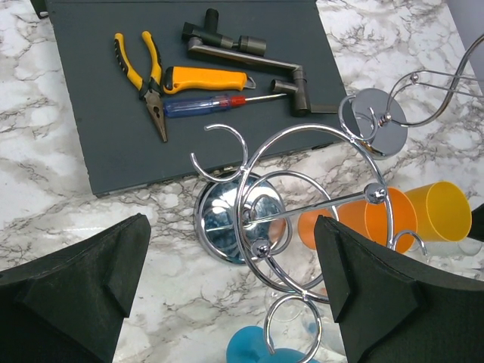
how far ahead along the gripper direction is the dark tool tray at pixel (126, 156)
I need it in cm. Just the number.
19.8
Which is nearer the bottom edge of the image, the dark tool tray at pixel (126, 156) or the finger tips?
the finger tips
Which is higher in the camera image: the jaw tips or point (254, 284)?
the jaw tips
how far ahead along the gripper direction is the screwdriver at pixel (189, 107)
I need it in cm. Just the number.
26.9
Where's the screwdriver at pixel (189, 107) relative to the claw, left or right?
left
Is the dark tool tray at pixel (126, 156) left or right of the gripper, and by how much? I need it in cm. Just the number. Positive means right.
-14.9
